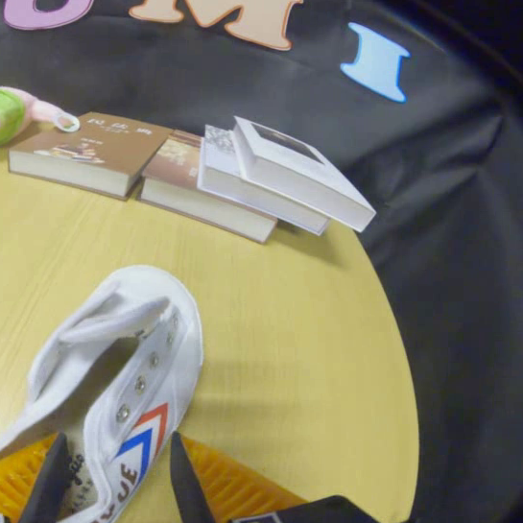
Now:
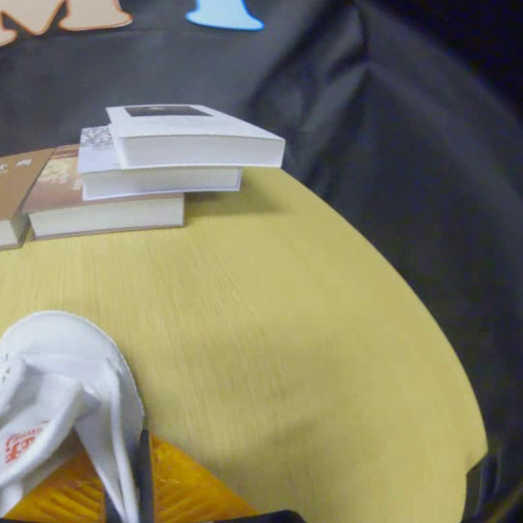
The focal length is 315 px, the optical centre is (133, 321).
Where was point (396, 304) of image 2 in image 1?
[393, 374]
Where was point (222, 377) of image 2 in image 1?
[251, 369]
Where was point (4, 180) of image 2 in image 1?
[124, 139]
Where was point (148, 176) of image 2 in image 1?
[257, 192]
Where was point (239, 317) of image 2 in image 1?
[279, 330]
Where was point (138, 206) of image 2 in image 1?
[237, 213]
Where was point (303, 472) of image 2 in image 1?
[280, 464]
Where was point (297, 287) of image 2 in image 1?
[328, 327]
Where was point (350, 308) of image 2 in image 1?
[359, 360]
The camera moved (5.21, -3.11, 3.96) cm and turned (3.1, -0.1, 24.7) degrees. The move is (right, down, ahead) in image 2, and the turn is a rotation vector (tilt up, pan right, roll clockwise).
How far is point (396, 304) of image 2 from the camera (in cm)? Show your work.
Match in image 1: (393, 374)
Lens distortion: too large to triangulate
Depth by eye ≈ 25.0 cm
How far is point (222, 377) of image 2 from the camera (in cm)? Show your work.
Match in image 1: (251, 369)
Lens distortion: too large to triangulate
Depth by eye ≈ 20.9 cm
